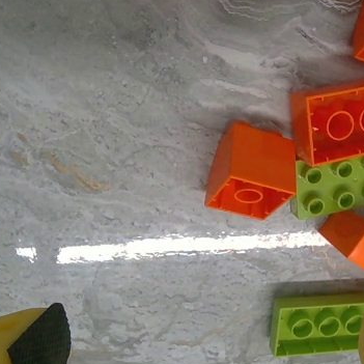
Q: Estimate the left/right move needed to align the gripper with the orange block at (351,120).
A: It's 6.2 cm right.
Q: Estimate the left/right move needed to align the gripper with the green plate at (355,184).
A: It's 7.3 cm right.
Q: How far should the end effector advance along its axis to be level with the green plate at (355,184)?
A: Around 11.6 cm forward.
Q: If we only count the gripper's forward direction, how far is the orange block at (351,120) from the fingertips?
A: 10.6 cm forward.
